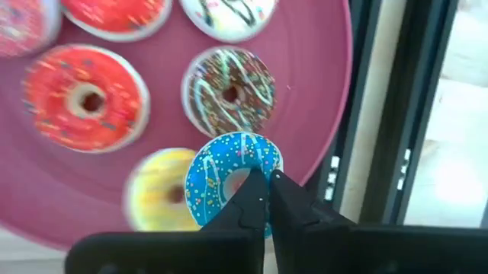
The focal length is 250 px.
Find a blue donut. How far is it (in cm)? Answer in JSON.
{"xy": [239, 151], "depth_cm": 10.6}
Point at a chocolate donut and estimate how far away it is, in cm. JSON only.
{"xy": [227, 86], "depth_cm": 12.8}
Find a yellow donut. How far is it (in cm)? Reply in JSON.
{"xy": [158, 212], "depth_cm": 12.4}
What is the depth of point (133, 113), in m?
0.118
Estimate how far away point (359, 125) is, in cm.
16.7
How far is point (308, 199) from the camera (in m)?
0.077
